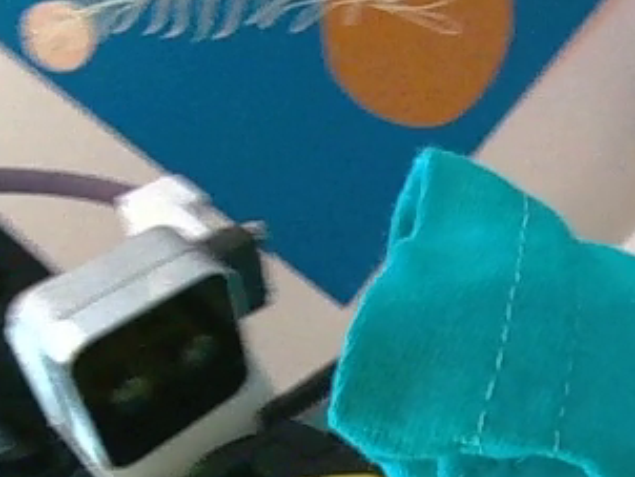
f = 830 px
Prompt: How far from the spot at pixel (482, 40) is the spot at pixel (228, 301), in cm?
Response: 55.6 centimetres

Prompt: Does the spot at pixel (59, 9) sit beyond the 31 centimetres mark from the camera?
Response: Yes

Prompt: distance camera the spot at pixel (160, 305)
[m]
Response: 0.182 metres

